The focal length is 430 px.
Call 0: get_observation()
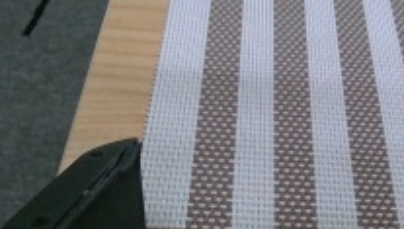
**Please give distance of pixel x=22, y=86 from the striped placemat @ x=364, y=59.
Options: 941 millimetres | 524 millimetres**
941 millimetres

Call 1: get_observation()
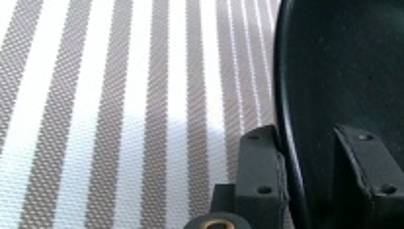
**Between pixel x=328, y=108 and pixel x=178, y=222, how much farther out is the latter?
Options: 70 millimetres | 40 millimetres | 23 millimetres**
40 millimetres

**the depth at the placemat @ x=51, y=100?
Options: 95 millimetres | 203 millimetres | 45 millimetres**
203 millimetres

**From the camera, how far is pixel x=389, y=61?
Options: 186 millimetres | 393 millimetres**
186 millimetres

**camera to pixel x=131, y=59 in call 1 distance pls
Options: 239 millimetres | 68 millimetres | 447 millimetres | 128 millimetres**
239 millimetres

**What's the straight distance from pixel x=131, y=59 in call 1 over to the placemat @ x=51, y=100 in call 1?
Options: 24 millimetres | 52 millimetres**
52 millimetres

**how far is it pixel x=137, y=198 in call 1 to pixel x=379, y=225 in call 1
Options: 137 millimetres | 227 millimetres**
137 millimetres

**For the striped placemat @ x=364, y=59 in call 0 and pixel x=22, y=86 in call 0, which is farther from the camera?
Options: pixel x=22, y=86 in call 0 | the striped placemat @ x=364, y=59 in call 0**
pixel x=22, y=86 in call 0

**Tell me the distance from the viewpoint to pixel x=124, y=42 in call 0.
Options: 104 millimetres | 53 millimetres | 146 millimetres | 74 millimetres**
146 millimetres

